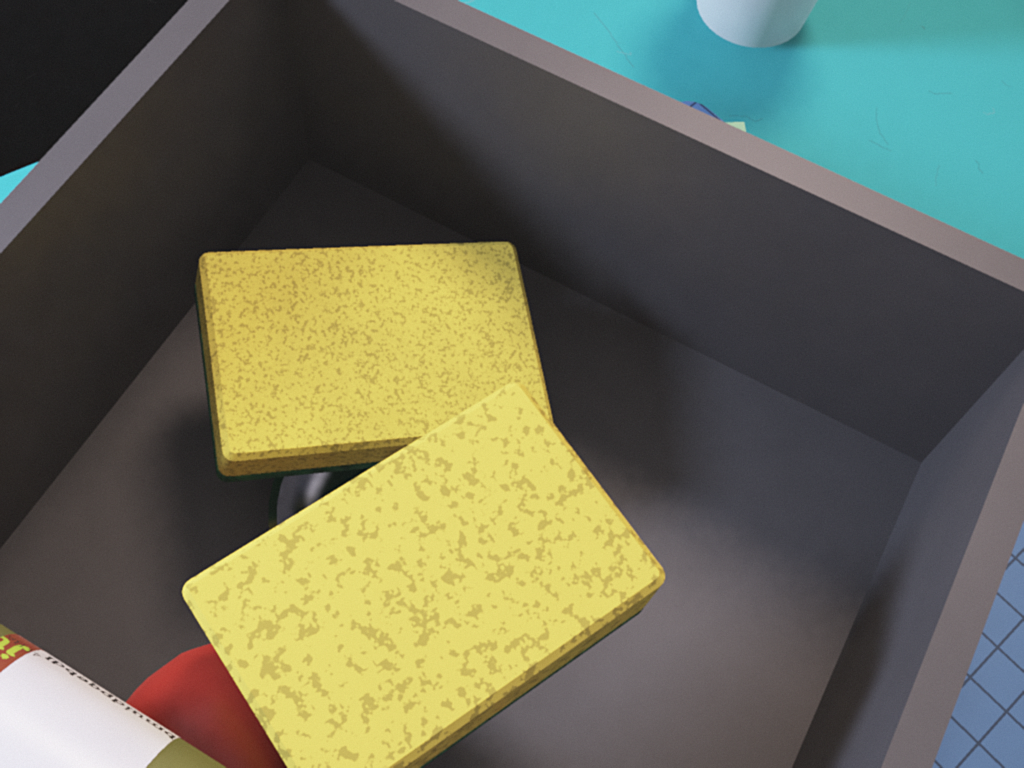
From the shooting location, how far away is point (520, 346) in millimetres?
432

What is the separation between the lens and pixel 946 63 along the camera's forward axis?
56.7cm

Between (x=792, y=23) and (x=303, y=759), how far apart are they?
1.314ft

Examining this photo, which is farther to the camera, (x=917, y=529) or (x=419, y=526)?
(x=917, y=529)

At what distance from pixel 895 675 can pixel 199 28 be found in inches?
11.41

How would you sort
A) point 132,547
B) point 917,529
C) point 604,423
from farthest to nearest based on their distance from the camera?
point 604,423, point 132,547, point 917,529

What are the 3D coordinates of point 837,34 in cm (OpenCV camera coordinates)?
(15.2, -16.3, 57.1)

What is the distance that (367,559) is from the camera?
12.61 inches

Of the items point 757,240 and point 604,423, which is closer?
point 757,240

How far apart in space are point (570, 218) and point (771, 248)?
0.081 m

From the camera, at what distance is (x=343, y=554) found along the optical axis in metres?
0.320

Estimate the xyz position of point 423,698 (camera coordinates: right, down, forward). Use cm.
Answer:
(-2.2, 7.9, 30.7)

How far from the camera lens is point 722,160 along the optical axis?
388 millimetres

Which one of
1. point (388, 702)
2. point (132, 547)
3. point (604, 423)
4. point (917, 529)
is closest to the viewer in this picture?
point (388, 702)

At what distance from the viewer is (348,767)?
0.299 meters

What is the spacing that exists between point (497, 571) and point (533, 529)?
0.015m

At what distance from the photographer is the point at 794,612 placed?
0.440m

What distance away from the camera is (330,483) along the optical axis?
0.447 meters

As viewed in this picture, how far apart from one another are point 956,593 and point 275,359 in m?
0.220

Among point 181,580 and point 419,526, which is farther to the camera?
point 181,580

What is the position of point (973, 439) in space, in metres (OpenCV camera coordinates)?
(0.149, 0.018, 0.394)

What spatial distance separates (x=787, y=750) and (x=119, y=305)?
27.8cm

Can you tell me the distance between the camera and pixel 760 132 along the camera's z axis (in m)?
0.542
